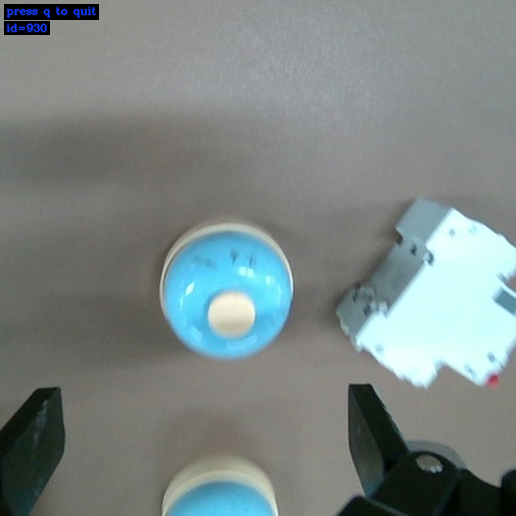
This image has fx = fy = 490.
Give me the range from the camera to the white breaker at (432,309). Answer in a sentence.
It's roughly 21.6 cm from the lens.
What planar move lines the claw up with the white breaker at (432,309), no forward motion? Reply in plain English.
9.9 cm to the right and 1.2 cm up to line up with the white breaker at (432,309).
